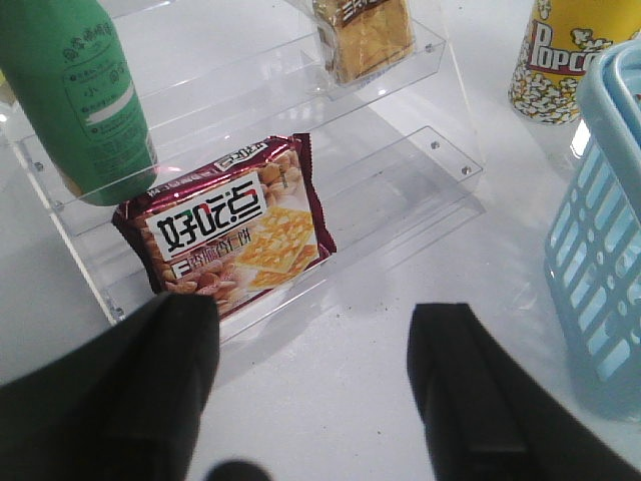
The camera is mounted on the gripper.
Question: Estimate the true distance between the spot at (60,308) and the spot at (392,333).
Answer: ~0.273 m

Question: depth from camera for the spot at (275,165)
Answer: ~0.346 m

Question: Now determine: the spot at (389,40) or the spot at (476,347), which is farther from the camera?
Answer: the spot at (389,40)

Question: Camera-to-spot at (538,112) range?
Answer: ~0.555 m

